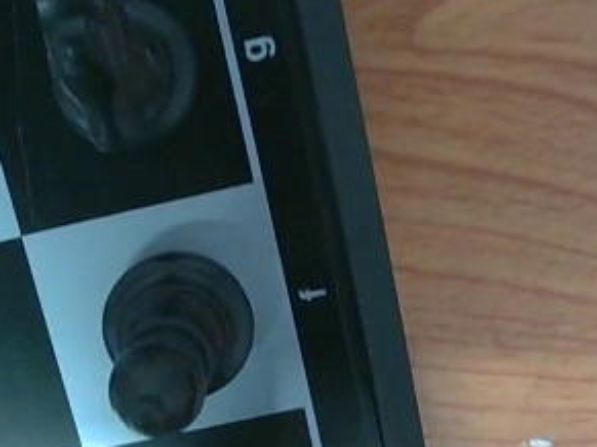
distance from camera to the spot at pixel x=74, y=175? Roughly is fine.
Answer:
The depth is 0.10 metres.
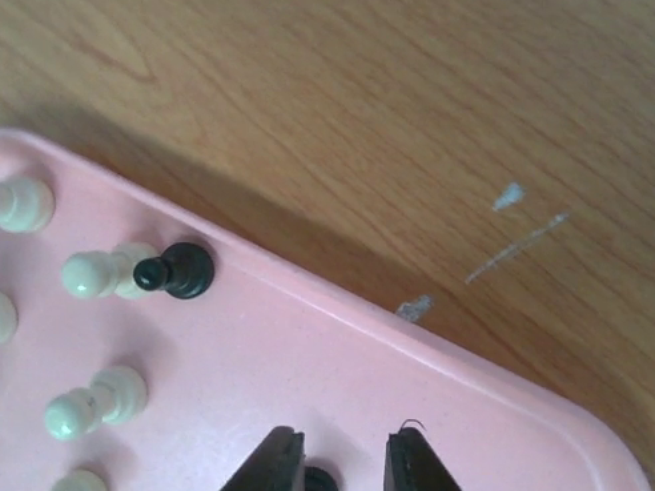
distance from camera to the spot at pixel x=40, y=188? Roughly is fine.
Answer:
The depth is 0.15 metres.
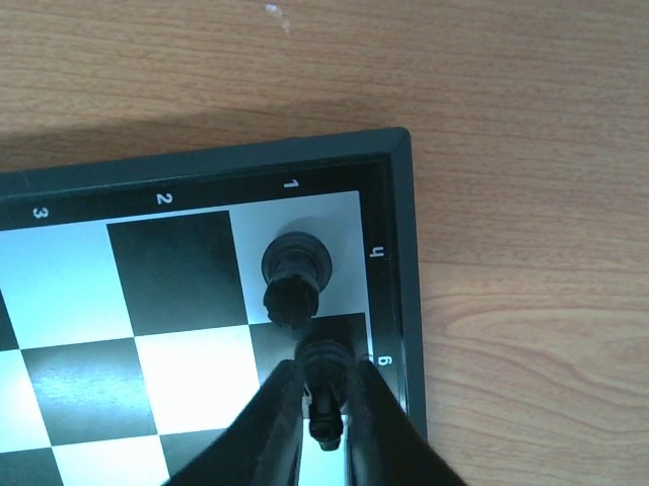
distance from camera to the spot at pixel x=476, y=385? Roughly is fine.
Answer:
The depth is 0.13 metres.
